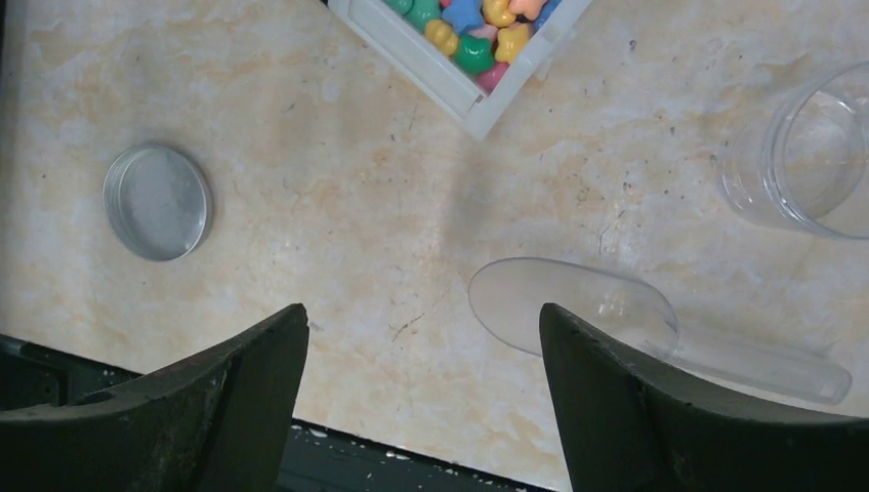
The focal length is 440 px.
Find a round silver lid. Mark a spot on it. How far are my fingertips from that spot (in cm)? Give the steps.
Where the fingertips would meet: pixel (422, 310), depth ≈ 14.9 cm
Round silver lid: pixel (155, 187), depth ≈ 33.0 cm
Ahead = object depth - fingertip depth = 33.0 - 14.9 = 18.1 cm
Right of the fingertips ≈ -20.6 cm
Down from the fingertips ≈ -6.7 cm
Straight-line distance = √(ahead² + right² + down²) = √(18.1² + (-20.6)² + (-6.7)²) = 28.2 cm
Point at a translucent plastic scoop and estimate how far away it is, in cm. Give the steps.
Location: (516, 284)
Edges: (469, 294), (816, 355)
Span in the image = √((816 - 469)² + (355 - 294)²) = 352 px
Physical span ≈ 22.1 cm
Distance = focal length × physical span / span in the image = 440 × 22.1 / 352 = 27.6 cm
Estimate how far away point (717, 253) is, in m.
0.275
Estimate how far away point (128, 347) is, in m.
0.359
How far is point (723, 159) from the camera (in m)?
0.265
